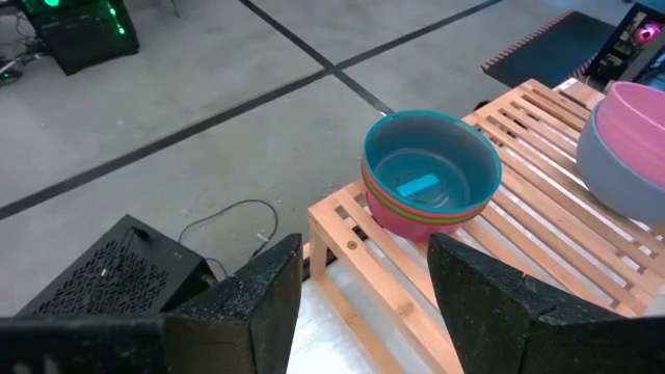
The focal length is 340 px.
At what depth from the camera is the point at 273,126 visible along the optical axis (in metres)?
1.859

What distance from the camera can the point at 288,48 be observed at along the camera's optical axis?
2.349 metres

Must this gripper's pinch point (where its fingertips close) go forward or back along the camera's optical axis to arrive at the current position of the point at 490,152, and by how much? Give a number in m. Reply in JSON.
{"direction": "forward", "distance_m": 0.194}

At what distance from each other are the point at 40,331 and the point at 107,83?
98.94 inches

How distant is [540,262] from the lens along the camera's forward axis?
1.030 ft

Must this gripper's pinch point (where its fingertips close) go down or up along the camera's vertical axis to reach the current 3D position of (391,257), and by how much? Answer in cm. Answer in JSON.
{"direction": "down", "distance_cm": 4.2}

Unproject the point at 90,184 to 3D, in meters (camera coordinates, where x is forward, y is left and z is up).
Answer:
(1.574, 1.159, 0.027)

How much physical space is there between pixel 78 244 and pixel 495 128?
5.325ft

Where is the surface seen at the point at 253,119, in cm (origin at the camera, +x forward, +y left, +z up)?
(188.7, 46.5, 39.4)

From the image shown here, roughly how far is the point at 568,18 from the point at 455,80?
1.634 meters

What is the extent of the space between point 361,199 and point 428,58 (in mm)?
2329

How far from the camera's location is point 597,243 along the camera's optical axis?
331 mm

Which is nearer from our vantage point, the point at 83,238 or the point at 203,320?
the point at 203,320

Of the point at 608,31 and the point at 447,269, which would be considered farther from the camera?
the point at 608,31

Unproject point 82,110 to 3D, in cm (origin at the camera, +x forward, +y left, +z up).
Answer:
(188.2, 143.4, 45.0)

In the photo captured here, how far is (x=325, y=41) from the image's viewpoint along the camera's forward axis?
2433mm

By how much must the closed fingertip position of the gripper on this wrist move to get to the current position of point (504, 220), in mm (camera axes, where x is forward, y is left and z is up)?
(232, -162, -12)

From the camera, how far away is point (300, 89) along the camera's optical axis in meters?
2.076

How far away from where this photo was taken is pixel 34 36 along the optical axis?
2124 millimetres

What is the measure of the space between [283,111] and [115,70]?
1.153 metres

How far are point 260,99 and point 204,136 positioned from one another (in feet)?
1.367

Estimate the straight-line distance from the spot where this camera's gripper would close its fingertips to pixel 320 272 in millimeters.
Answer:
358

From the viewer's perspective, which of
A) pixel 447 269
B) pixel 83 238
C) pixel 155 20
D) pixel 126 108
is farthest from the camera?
pixel 155 20

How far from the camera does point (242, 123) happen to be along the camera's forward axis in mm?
1865

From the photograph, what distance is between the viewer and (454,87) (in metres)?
2.185

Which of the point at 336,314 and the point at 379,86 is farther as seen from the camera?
the point at 379,86

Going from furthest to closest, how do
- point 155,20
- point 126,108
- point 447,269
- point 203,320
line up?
point 155,20 > point 126,108 > point 447,269 > point 203,320
